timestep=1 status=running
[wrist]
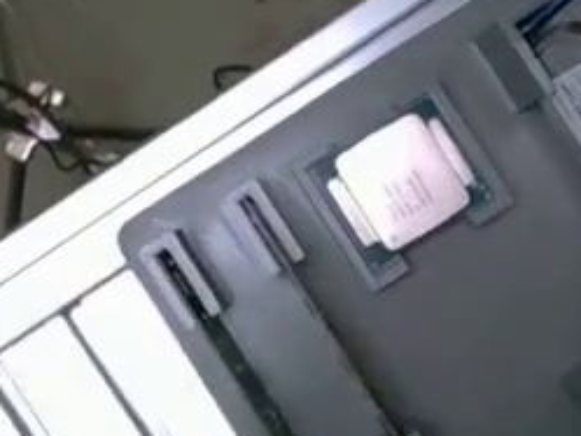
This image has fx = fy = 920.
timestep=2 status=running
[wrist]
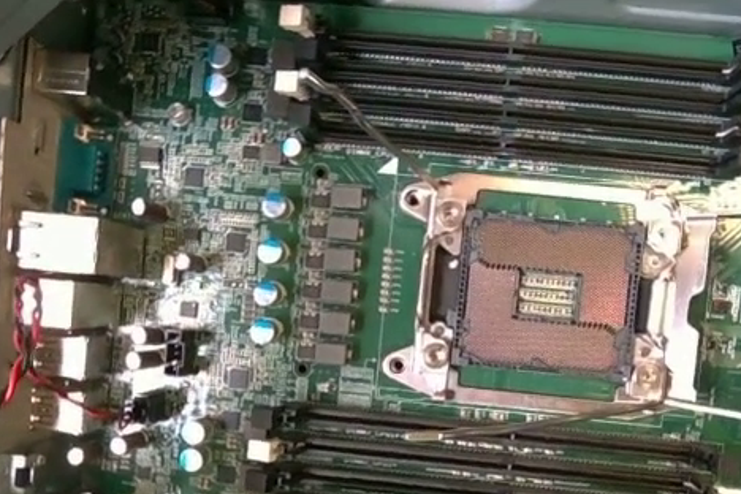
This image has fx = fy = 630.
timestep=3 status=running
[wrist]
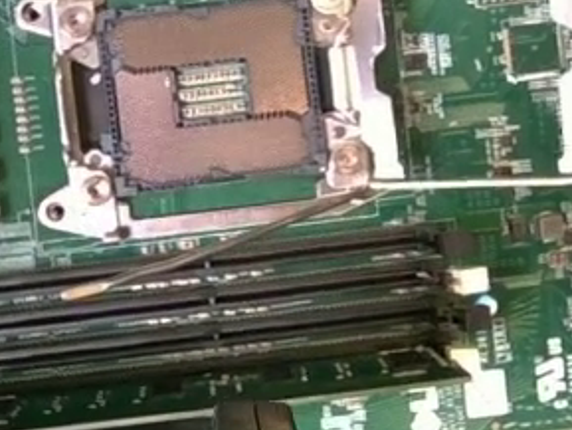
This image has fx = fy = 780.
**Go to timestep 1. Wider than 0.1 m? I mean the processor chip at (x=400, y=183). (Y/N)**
N.

